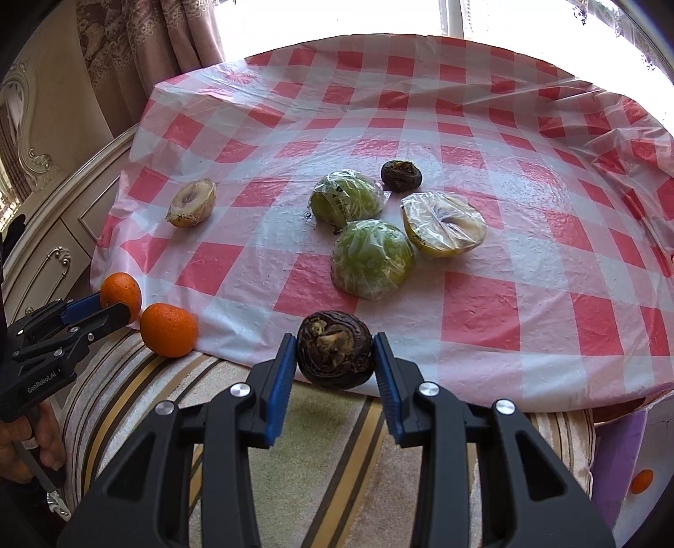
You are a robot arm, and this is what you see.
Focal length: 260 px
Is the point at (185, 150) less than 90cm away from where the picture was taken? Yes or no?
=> yes
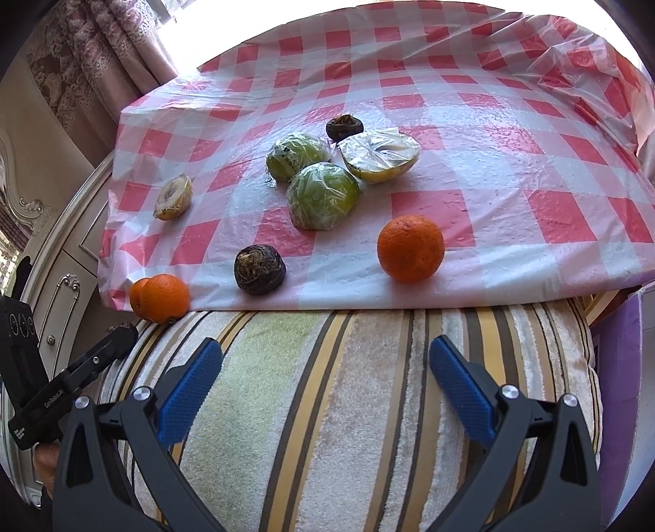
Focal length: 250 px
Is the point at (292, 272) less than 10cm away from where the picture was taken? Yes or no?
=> no
